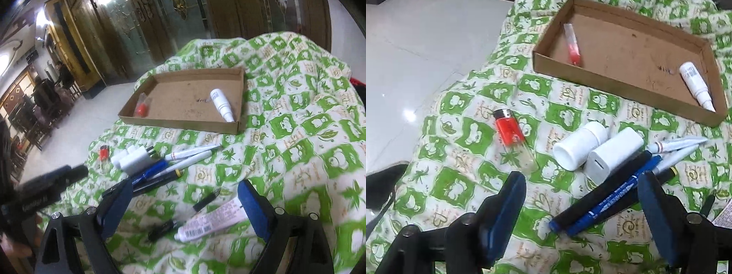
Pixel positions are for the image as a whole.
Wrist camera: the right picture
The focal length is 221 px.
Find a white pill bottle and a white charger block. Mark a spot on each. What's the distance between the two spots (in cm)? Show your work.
White pill bottle: pixel (580, 146), depth ~ 21.6 cm
White charger block: pixel (614, 155), depth ~ 20.9 cm
Difference across the image ~ 3.4 cm
Depth difference = 21.6 - 20.9 = 0.7 cm
Total distance = sqrt(difference across the image**2 + depth difference**2) = sqrt(3.4**2 + 0.7**2) = 3.5 cm
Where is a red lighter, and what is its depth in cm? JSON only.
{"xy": [513, 139], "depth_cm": 22.4}
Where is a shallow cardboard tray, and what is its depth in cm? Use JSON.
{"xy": [707, 46], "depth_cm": 38.6}
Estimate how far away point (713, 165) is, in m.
0.264
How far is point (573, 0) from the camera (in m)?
0.395
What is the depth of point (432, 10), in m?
1.231
